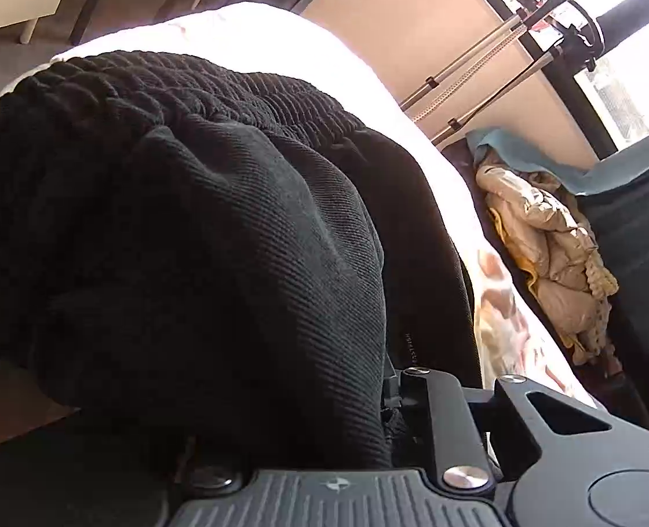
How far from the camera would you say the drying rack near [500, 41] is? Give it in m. 1.14
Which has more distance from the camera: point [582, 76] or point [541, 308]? point [582, 76]
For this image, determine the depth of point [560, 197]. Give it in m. 1.43
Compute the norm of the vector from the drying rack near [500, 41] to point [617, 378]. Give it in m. 1.19
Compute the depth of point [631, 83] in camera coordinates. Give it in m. 1.38
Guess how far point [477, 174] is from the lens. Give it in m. 1.31
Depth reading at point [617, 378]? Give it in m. 1.22
